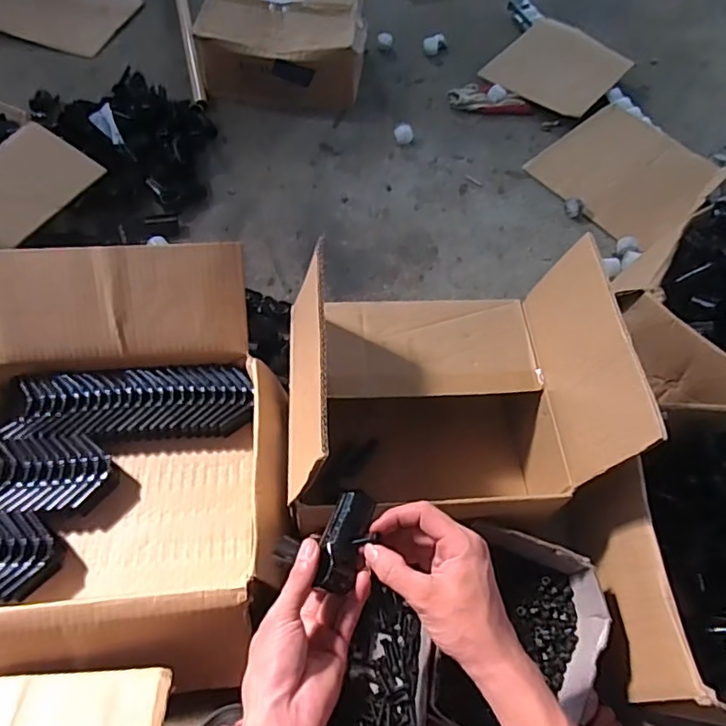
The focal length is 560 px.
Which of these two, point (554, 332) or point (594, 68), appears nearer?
point (554, 332)

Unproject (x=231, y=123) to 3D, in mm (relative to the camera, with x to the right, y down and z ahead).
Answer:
(-266, -484, 1117)

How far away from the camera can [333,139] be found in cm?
112.0

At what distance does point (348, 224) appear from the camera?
1.004 m

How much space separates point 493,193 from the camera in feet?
3.516

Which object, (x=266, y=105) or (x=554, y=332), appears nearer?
(x=554, y=332)

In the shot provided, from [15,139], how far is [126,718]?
839mm

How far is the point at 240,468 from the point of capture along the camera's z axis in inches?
26.28

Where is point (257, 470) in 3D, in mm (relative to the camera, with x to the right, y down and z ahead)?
(-118, 120, 618)

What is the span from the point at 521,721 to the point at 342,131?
1054 mm

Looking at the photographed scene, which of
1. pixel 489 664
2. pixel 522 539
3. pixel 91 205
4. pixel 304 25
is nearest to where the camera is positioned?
pixel 489 664

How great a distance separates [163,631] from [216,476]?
177mm

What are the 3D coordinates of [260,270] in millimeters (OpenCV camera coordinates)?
(-173, -157, 936)

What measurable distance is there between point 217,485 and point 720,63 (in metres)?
1.491

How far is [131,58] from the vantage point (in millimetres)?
1202

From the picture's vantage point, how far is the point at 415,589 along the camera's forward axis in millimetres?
414

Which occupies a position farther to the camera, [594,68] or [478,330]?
[594,68]

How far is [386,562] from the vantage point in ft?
1.410

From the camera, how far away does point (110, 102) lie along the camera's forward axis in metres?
1.048

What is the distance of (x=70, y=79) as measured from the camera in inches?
46.26

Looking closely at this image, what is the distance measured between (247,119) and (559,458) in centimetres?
90.0

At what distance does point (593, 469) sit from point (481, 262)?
476 millimetres

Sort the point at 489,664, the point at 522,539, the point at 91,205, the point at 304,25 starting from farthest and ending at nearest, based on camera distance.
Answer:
the point at 304,25 > the point at 91,205 > the point at 522,539 > the point at 489,664
